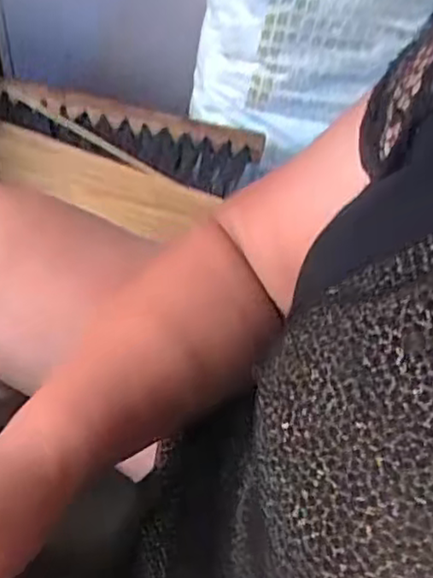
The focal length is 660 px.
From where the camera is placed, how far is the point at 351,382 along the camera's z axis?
265mm

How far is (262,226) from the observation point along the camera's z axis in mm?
404

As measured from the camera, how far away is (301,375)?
0.947 feet

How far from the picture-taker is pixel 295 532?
264 millimetres

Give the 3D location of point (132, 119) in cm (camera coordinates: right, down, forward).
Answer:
(-9.3, -17.1, 75.6)

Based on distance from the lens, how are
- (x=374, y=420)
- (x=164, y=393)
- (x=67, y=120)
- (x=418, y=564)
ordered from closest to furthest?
1. (x=418, y=564)
2. (x=374, y=420)
3. (x=164, y=393)
4. (x=67, y=120)

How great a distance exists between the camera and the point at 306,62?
2.678 ft

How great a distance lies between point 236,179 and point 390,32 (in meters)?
0.221

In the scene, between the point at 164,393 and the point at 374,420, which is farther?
the point at 164,393

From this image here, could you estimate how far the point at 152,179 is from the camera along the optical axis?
0.734 meters

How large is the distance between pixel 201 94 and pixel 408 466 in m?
0.733

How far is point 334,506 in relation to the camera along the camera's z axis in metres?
0.253

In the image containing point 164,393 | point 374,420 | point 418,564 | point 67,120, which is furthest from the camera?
point 67,120

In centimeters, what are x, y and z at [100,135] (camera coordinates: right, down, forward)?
(-12.6, -15.4, 74.2)

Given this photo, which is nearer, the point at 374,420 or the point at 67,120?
the point at 374,420

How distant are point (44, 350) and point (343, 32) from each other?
0.532 m

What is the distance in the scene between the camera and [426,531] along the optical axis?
0.734ft

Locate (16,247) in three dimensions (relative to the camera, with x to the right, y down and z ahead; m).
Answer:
(-0.124, -0.024, 0.411)

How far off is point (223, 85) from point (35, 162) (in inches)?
10.39

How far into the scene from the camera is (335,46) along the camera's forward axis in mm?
802

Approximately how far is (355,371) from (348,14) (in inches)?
23.74

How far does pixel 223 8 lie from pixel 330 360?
2.060 ft
